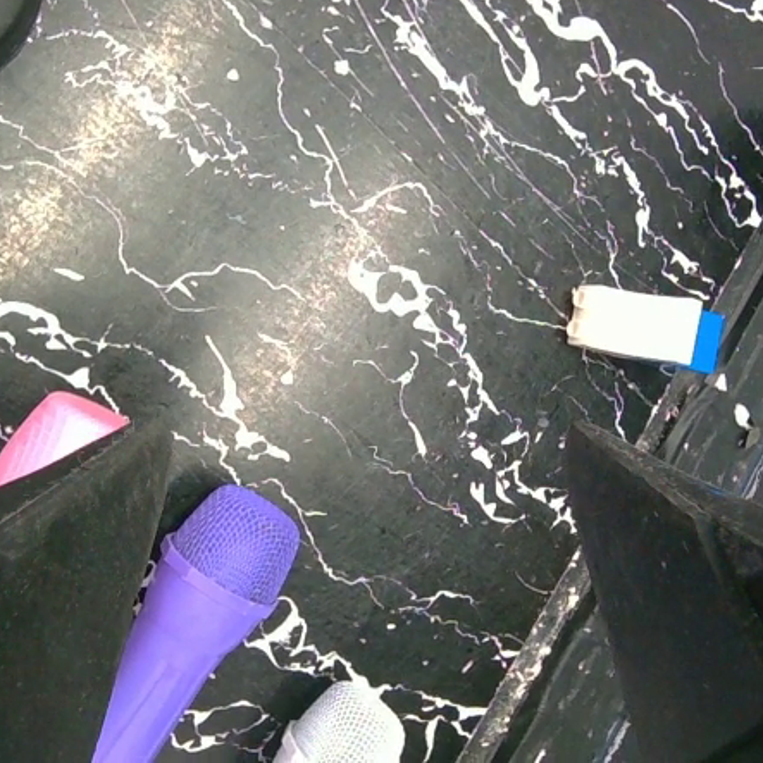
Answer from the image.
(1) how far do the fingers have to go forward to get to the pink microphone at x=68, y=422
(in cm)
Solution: Along where the gripper points, the separation between its tips and the pink microphone at x=68, y=422 is 4.3 cm.
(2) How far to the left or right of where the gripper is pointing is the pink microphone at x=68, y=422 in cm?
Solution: The TCP must translate sideways to align with the pink microphone at x=68, y=422, by 9.9 cm left.
